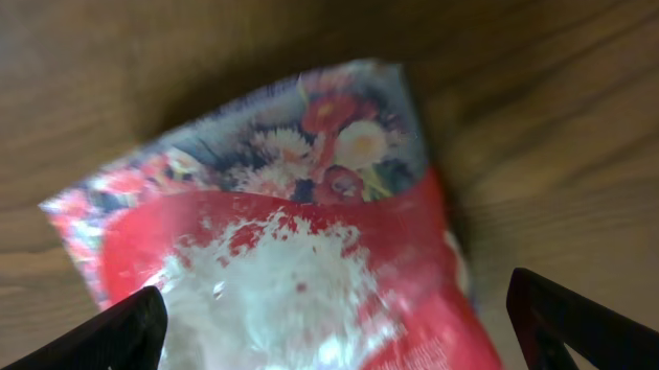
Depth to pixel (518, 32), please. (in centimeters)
~13.2 centimeters.
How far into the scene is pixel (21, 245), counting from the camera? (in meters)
~0.185 meters.
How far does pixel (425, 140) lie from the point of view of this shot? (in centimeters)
~14.5 centimeters.
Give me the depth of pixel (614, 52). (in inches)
~5.1 inches.
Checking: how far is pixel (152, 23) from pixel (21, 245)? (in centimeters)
~14.4 centimeters.
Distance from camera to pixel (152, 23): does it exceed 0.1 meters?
Yes.
